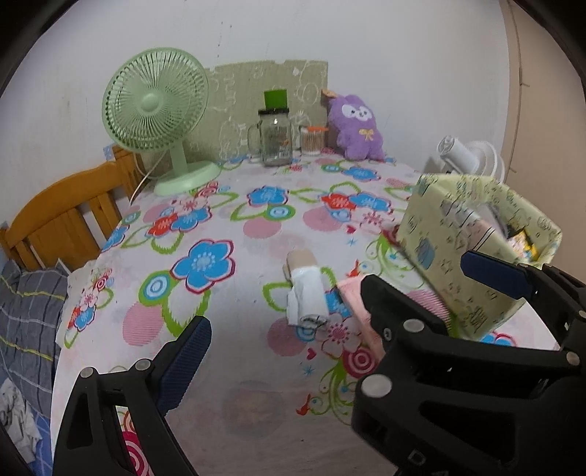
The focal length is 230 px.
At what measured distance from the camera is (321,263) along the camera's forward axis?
248mm

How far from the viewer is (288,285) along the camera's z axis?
22.7 cm

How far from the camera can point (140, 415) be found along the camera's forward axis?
44 millimetres

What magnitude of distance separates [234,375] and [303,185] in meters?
0.343

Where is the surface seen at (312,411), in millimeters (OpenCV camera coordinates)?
(12, 110, 133)

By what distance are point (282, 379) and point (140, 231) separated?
336 mm

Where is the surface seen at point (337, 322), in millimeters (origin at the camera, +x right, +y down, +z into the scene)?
(37, 59, 190)

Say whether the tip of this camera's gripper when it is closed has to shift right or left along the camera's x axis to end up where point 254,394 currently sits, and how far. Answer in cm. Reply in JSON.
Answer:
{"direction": "left", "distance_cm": 3.0}

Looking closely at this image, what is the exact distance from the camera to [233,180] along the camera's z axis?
0.448 m

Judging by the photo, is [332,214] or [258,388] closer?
[258,388]

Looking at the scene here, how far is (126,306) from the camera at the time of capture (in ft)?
0.664

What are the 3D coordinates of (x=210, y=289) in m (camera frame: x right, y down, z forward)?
(-0.090, 0.035, 0.225)

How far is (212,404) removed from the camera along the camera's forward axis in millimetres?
135

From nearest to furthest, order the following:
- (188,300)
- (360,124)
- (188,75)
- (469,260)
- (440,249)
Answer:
(469,260)
(440,249)
(188,300)
(188,75)
(360,124)

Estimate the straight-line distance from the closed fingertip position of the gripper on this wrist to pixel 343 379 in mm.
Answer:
73

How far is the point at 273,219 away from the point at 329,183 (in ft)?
0.522

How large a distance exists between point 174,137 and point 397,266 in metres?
0.431

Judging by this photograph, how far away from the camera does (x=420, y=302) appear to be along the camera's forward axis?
0.197 meters

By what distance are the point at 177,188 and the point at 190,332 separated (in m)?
0.427

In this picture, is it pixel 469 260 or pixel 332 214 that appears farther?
pixel 332 214

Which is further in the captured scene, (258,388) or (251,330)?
(251,330)

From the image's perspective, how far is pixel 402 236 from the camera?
241mm

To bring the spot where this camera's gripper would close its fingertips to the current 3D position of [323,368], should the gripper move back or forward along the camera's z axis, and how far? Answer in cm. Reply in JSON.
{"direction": "forward", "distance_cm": 2.9}

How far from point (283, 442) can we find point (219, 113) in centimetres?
66.1

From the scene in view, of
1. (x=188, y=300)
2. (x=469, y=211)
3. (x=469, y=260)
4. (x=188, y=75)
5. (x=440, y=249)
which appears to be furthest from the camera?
(x=188, y=75)

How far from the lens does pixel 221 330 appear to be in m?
0.187

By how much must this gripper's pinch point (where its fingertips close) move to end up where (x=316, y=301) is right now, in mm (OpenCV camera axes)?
(18, 3, 55)
